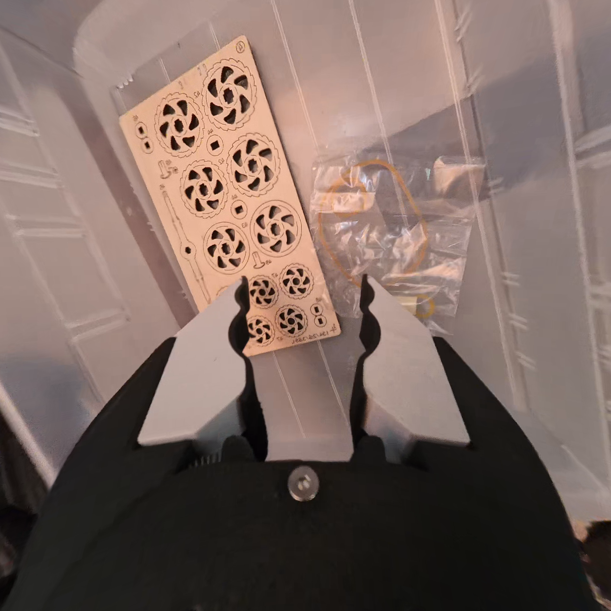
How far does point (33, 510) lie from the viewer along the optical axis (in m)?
0.23

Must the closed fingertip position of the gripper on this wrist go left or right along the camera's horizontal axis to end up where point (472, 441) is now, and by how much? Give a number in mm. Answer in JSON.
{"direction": "right", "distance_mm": 39}

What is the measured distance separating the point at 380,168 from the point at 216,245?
0.11 metres

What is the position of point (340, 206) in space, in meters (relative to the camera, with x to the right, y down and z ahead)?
(0.020, -0.057, 0.146)

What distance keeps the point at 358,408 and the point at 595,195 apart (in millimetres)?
106

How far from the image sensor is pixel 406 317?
10.0 centimetres

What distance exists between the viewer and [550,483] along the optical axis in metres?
0.05

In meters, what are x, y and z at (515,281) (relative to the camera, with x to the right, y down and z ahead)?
(0.111, -0.013, 0.136)

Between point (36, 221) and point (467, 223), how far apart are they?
0.20m

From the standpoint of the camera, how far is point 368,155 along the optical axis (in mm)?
137

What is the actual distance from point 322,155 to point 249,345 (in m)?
0.13

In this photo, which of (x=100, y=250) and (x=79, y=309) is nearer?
(x=79, y=309)

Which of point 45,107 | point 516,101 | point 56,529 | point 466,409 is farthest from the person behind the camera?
point 45,107

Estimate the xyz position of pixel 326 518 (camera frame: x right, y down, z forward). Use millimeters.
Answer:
(4, 37, 45)

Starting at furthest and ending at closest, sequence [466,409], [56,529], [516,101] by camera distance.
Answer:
[516,101], [466,409], [56,529]

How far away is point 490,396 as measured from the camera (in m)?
0.07

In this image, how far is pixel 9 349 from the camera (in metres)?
0.09

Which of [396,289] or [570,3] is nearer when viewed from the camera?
[570,3]

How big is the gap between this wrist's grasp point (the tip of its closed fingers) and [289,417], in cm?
10.5

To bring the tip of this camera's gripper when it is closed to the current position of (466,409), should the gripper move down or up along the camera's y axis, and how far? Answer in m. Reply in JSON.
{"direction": "down", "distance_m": 0.043}

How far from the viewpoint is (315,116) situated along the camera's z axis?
0.451 ft

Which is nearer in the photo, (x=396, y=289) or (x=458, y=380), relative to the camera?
(x=458, y=380)

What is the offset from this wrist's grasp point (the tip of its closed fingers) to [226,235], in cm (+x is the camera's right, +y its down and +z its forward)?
(-5.1, -2.9, 1.2)

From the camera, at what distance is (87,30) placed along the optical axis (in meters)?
0.15

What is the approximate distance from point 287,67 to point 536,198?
0.14 m

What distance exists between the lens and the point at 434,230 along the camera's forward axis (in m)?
0.14

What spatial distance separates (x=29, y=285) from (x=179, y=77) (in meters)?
0.13
